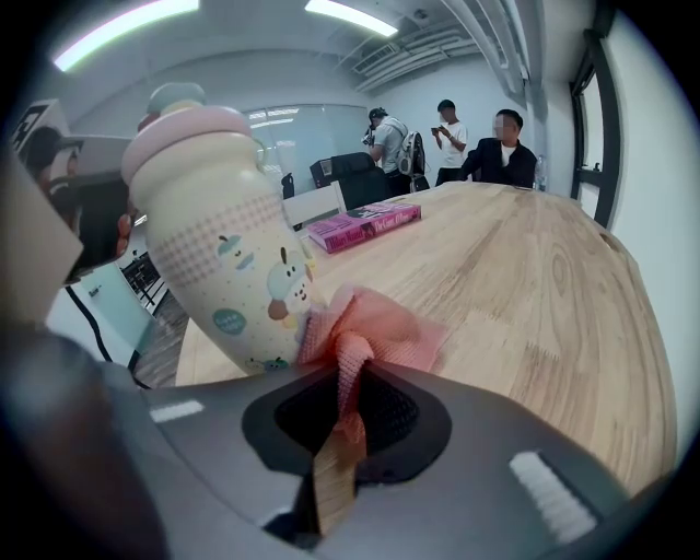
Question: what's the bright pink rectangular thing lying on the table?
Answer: it's a thick book with a pink cover and spine.

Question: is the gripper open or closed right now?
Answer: it's mostly closed, with its jaws pinched together.

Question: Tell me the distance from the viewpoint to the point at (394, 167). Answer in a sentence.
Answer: Looking through the camera, the point at (394, 167) is about 57.4 inches away.

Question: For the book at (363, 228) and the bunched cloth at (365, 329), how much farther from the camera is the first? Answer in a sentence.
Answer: Relative to the bunched cloth at (365, 329), the book at (363, 228) is further back by 7.5 inches.

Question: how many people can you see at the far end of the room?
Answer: three people

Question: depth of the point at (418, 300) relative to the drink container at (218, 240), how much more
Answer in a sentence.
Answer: From the viewpoint, the point at (418, 300) is farther than the drink container at (218, 240) by approximately 4.2 inches.

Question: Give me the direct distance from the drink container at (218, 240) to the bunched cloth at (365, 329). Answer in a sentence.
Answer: The 3D distance between the drink container at (218, 240) and the bunched cloth at (365, 329) comes to 4.1 inches.

